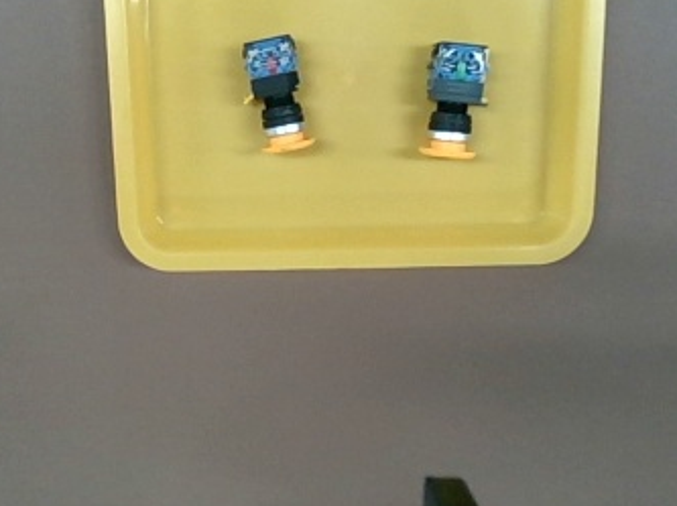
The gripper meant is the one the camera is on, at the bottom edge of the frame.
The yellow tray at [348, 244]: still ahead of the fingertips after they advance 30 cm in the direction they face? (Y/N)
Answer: Y.
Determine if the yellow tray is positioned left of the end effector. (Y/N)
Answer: N.
